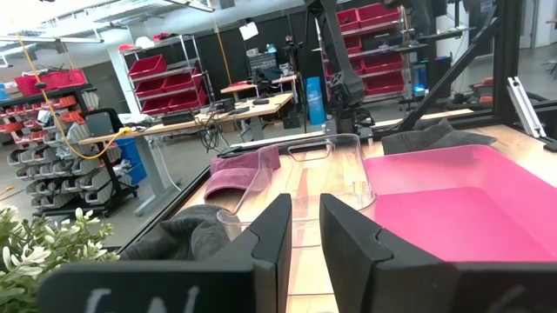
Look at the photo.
The distance from the camera to the surface at x=294, y=229 is 44 centimeters.
Of the surface at x=67, y=120 and the surface at x=526, y=243, the more distant from the viewpoint is the surface at x=67, y=120.
Seen from the camera, of the surface at x=412, y=213 and the surface at x=97, y=161 the further one is the surface at x=97, y=161.
